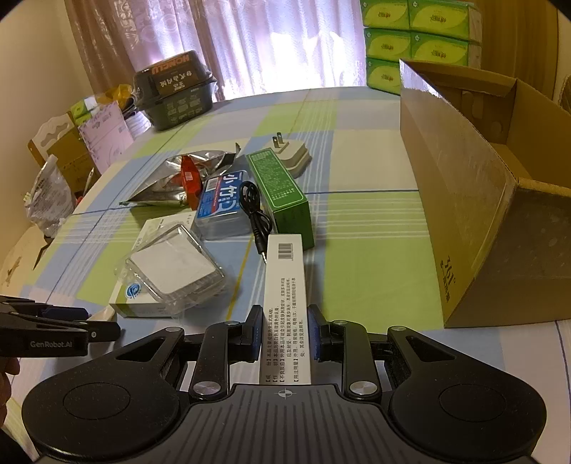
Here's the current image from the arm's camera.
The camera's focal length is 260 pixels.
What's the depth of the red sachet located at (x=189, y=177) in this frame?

29.3 centimetres

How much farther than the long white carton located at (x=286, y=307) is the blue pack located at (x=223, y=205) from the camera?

13.1 centimetres

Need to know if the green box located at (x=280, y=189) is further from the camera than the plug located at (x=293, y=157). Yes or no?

No

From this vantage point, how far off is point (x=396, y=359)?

7.5 centimetres

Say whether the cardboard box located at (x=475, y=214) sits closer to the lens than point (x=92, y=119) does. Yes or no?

Yes

